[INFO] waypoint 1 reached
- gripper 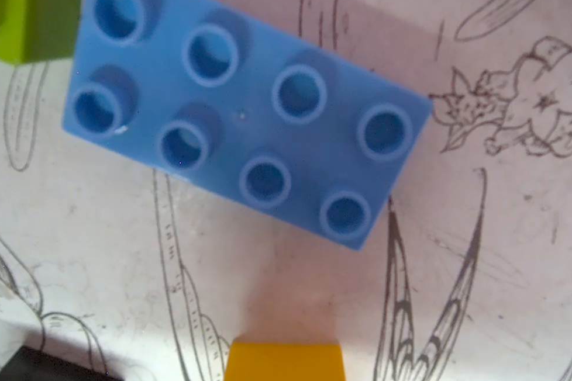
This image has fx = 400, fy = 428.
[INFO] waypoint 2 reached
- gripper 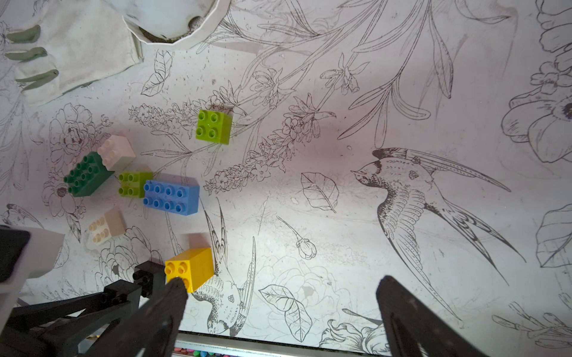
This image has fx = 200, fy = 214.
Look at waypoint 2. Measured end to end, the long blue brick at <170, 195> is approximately 7 centimeters.
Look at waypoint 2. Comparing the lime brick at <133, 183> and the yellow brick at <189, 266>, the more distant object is the lime brick.
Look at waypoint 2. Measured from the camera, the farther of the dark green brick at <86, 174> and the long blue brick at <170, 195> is the dark green brick.
